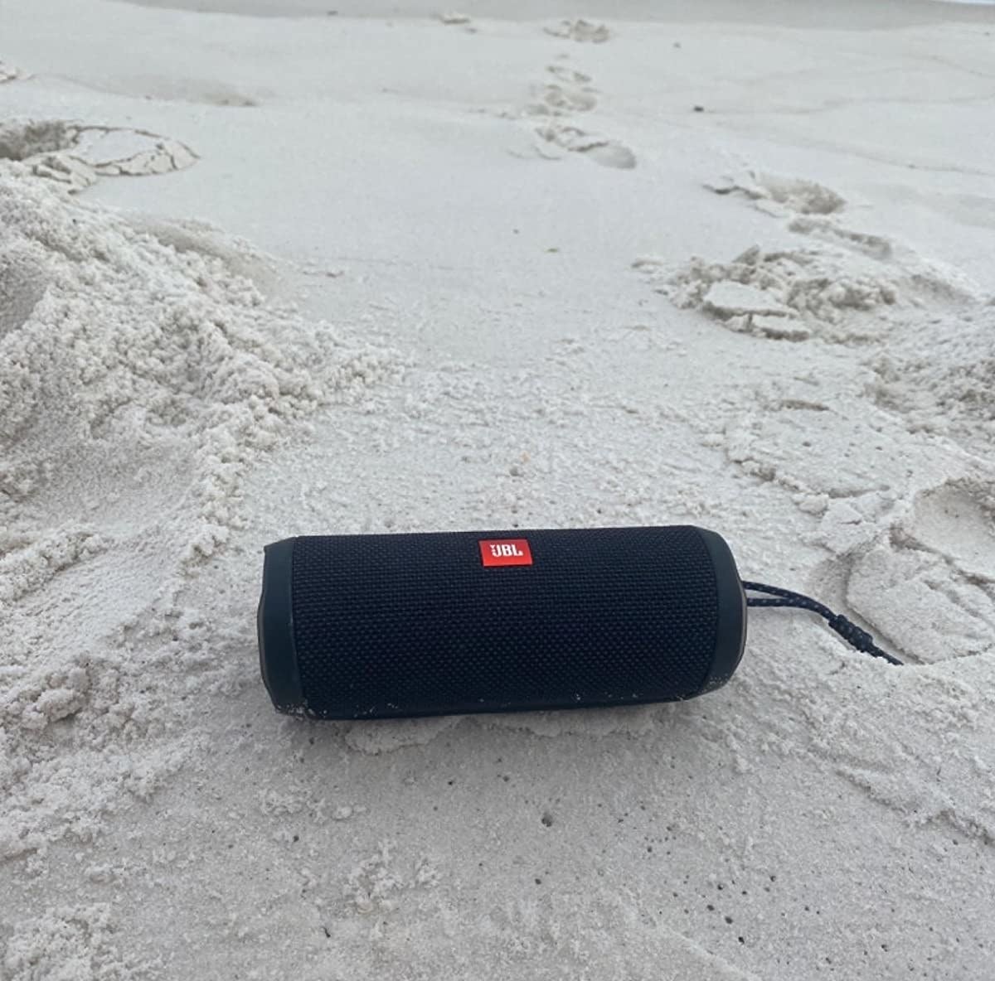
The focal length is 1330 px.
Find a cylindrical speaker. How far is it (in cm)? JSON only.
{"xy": [497, 621], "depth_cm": 47.0}
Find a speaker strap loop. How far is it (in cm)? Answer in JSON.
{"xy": [822, 611], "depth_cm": 53.4}
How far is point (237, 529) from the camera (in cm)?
56.6
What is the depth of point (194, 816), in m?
0.470
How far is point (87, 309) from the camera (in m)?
0.644
